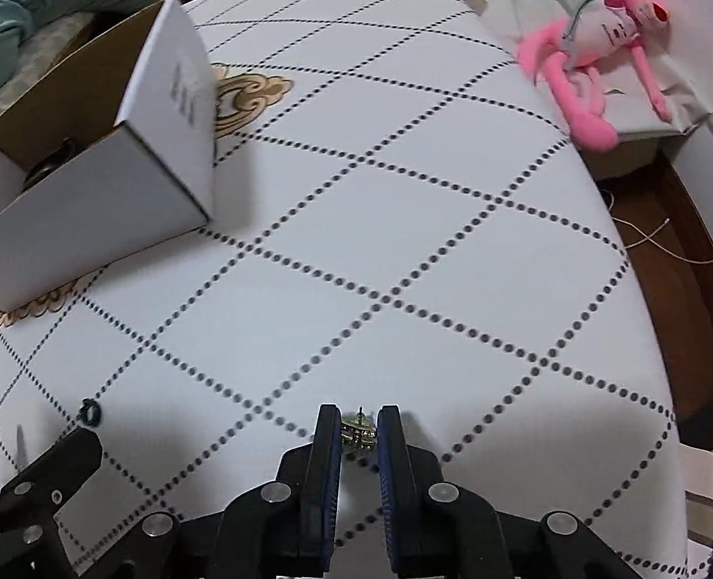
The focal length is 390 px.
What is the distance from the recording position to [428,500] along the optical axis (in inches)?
2.74

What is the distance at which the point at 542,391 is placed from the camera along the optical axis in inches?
4.79

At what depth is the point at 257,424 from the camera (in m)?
0.134

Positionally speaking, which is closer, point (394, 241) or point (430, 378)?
point (430, 378)

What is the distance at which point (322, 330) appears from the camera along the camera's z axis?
0.467ft

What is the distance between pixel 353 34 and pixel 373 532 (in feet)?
0.862

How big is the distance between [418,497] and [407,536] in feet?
0.035

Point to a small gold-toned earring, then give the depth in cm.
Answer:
(358,432), 12.5 cm

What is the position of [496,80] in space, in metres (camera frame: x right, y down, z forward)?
(0.073, -0.112, 0.174)

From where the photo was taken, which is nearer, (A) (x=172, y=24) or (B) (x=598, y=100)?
(A) (x=172, y=24)

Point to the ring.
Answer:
(90, 411)

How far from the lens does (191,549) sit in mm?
58

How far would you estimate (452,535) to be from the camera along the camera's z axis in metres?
0.062

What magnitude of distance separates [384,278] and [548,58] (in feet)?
1.919

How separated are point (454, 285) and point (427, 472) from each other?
75mm

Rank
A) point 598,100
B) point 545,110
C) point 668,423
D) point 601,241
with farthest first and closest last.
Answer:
1. point 598,100
2. point 545,110
3. point 601,241
4. point 668,423

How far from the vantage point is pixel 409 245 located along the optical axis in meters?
0.149

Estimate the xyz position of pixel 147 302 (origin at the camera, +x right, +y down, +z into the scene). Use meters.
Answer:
(-0.096, 0.005, 0.160)

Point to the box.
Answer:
[110, 206]

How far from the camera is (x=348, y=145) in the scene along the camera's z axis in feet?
0.565

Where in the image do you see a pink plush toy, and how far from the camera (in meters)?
[587,59], 0.478 meters
